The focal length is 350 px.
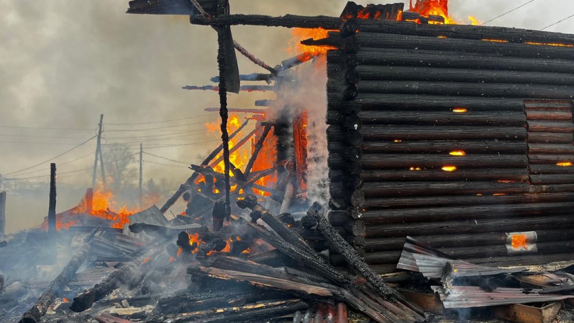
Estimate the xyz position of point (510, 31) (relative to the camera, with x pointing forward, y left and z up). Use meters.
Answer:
(7.87, -4.97, 2.89)

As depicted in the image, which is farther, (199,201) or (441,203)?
(199,201)

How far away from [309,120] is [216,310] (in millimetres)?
9330

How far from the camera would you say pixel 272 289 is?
5.96m

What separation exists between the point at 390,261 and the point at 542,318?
253 cm

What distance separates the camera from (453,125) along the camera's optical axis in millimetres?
7484

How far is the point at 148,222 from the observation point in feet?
34.2

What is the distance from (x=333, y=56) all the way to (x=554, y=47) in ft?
17.1

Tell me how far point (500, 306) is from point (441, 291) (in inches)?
35.4

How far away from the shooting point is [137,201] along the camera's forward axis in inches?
1893

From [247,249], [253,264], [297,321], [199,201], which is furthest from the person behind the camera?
[199,201]

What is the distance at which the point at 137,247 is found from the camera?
1022 centimetres

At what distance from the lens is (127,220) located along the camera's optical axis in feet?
47.3

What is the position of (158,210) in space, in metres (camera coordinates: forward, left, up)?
(11.47, 4.17, -1.57)

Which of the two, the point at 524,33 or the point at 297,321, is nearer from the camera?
the point at 297,321

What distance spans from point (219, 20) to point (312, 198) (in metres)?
6.54

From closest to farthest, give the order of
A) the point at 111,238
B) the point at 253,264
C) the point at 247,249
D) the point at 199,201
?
the point at 253,264 → the point at 247,249 → the point at 111,238 → the point at 199,201

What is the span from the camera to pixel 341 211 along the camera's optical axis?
7344 mm

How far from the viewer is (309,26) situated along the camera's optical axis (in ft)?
23.9

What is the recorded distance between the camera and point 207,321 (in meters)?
5.50

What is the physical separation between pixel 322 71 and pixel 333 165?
4.49 m

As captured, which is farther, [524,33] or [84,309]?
[524,33]

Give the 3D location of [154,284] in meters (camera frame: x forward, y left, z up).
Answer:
(7.61, 2.86, -2.65)
